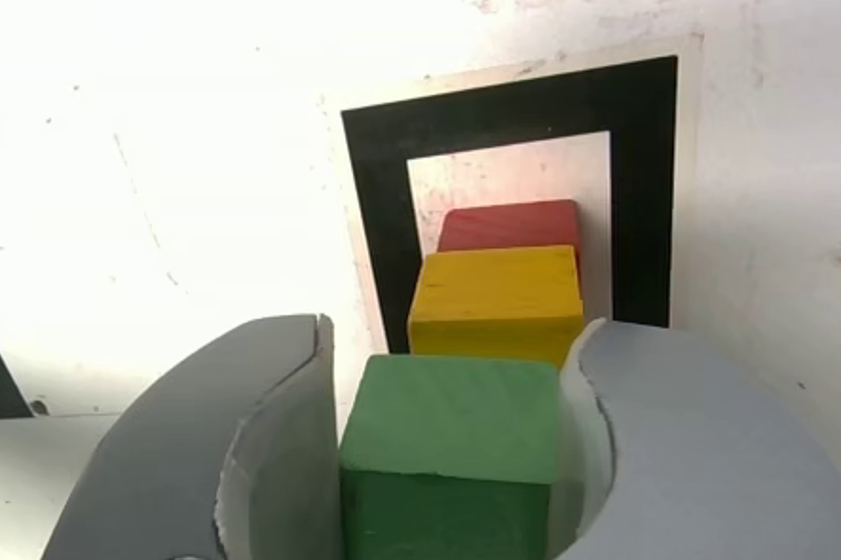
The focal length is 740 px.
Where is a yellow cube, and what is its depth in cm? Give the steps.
Pixel: (494, 304)
Edges: (412, 306), (581, 306)
Size in pixels = 581 - 412 = 169 px
Real size ≈ 4.0 cm
Distance = focal length · real size / size in pixels = 740 · 4.0 / 169 = 17.5 cm
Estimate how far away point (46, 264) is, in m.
0.288
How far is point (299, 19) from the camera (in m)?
0.218
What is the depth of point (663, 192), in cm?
22.5
